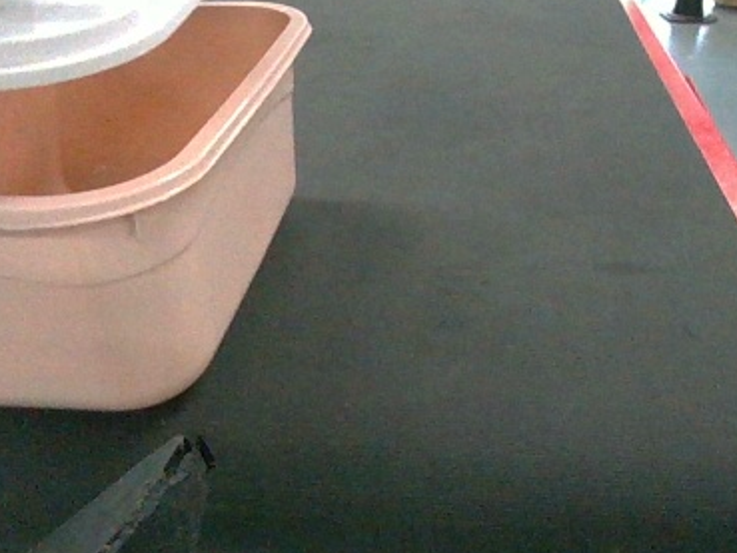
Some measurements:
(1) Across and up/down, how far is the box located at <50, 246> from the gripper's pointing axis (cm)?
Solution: Left: 18.6 centimeters, down: 9.1 centimeters.
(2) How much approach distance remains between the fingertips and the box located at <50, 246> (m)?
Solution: 0.226 meters.
